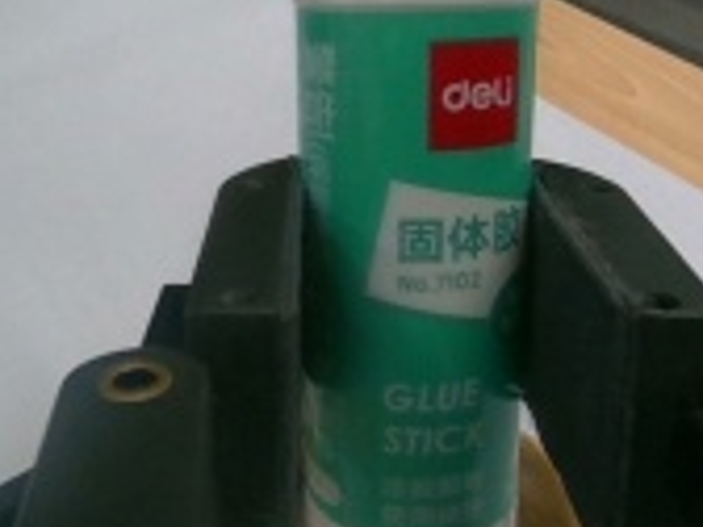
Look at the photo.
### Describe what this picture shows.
A green Deli glue stick stands between the two black jaws of a gripper, with a white surface and some light wood behind it.

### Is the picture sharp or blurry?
Somewhat blurry and low resolution.

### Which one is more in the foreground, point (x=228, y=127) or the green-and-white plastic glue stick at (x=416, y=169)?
the green-and-white plastic glue stick at (x=416, y=169)

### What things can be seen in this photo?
A green glue stick, black gripper jaws, a white surface and a strip of light wood are in view.

